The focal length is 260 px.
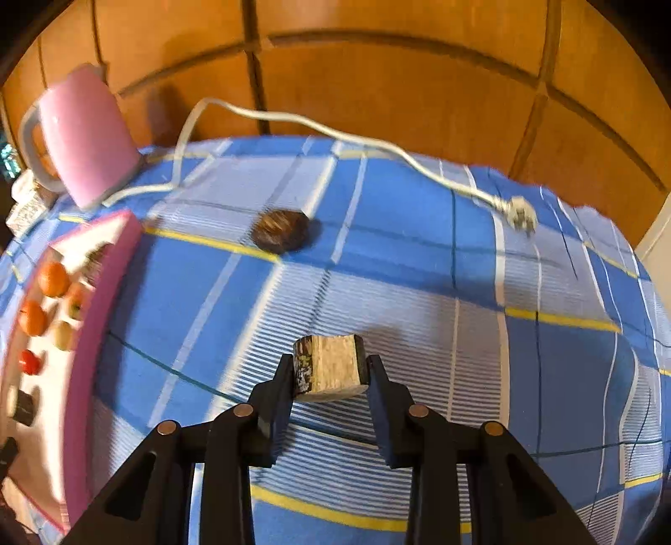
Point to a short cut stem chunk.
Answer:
(329,369)

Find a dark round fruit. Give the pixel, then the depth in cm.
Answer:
[279, 230], 18.5 cm

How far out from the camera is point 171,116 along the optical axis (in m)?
0.318

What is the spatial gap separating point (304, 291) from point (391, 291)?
2.37 inches

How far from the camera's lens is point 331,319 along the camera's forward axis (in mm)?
166

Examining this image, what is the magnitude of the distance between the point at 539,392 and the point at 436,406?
0.085 meters

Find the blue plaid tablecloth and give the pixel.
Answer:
(420, 294)

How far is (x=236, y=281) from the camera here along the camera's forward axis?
0.602 ft

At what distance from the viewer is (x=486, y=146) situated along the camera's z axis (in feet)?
0.862

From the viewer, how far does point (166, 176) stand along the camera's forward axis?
28.0cm

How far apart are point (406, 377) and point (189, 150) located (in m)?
0.422

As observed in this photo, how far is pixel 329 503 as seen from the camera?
0.102 meters

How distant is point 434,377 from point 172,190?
33.1cm

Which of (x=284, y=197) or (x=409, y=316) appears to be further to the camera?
(x=284, y=197)

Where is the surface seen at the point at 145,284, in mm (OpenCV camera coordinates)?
(-158, -7, 181)

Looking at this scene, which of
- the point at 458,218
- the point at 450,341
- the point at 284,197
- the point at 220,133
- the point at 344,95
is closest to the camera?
the point at 450,341

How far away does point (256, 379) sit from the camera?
0.143 meters

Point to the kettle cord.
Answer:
(336,133)

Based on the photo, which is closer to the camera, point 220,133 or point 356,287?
point 356,287

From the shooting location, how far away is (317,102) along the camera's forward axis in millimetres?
284

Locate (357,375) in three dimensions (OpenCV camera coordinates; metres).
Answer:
(0.011, 0.034, 0.104)
